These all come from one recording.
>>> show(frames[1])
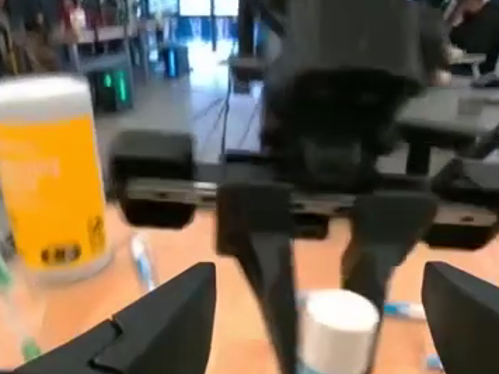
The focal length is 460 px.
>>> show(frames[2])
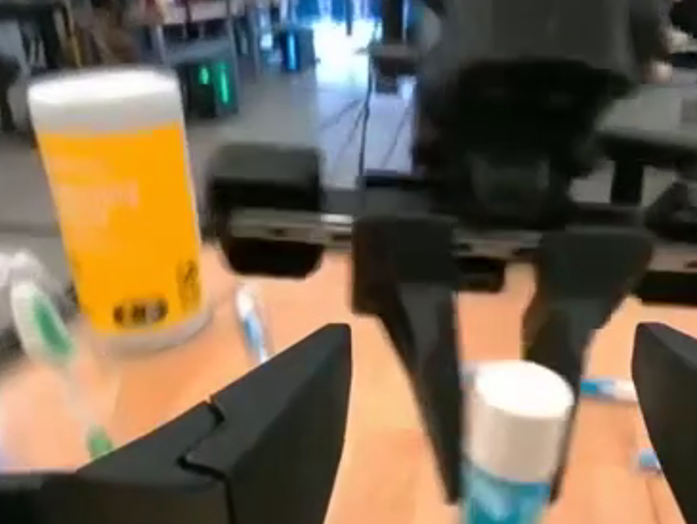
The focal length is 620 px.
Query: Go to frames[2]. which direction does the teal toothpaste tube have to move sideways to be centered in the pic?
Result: left
